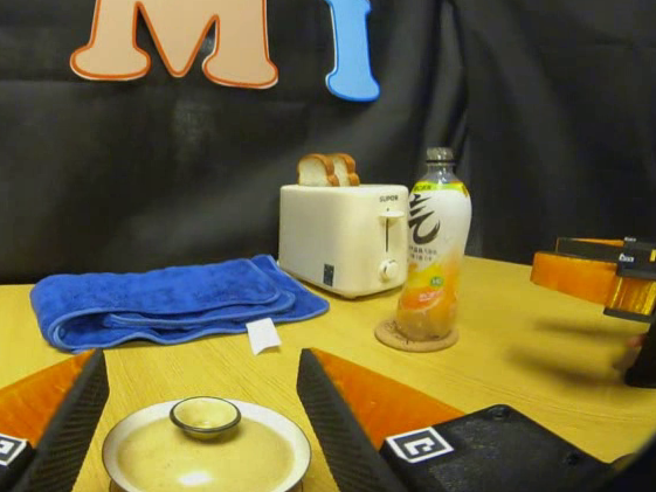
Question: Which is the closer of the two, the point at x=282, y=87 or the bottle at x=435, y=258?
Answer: The bottle at x=435, y=258

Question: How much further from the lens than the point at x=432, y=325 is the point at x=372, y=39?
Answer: Around 37.8 centimetres

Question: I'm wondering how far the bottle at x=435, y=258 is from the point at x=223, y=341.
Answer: Around 23.0 centimetres

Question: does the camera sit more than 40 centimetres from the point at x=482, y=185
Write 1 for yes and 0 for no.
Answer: 1

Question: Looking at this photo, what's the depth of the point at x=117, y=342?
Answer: Around 30.7 centimetres

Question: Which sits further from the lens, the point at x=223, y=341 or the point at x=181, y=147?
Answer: The point at x=181, y=147

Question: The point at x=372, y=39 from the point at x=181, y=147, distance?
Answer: Around 56.0 centimetres

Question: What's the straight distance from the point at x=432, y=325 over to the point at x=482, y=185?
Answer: Around 72.2 centimetres

